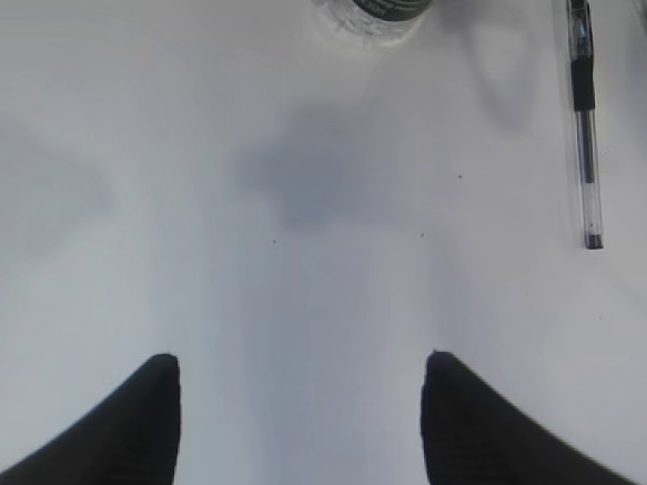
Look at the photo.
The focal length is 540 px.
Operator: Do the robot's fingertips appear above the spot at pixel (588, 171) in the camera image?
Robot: no
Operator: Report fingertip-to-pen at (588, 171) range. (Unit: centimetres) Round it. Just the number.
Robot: 28
